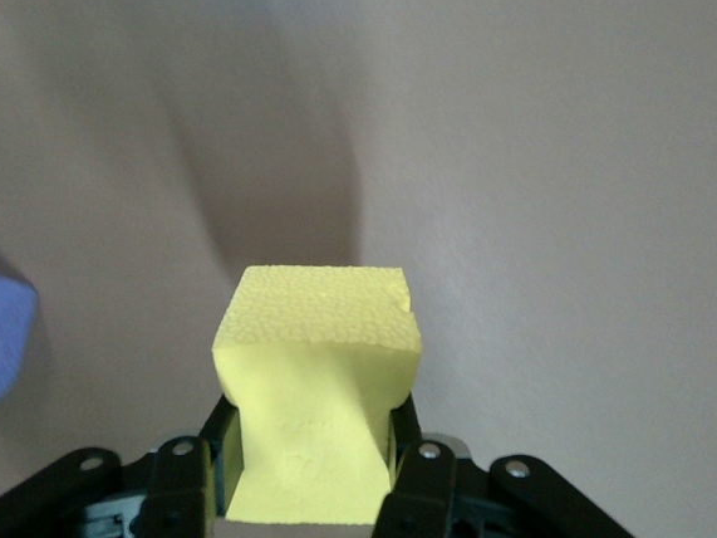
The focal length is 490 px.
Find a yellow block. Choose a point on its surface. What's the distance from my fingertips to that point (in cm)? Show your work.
Where the fingertips would meet: pixel (318, 425), depth ≈ 16.4 cm
Yellow block: pixel (315, 350), depth ≈ 13.2 cm
Ahead = object depth - fingertip depth = 13.2 - 16.4 = -3.2 cm
Right of the fingertips ≈ 0.1 cm
Down from the fingertips ≈ -3.3 cm
Total distance = √(ahead² + right² + down²) = √((-3.2)² + 0.1² + (-3.3)²) = 4.6 cm
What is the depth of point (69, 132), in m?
0.218
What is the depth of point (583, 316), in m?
0.257
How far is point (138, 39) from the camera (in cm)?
20.4
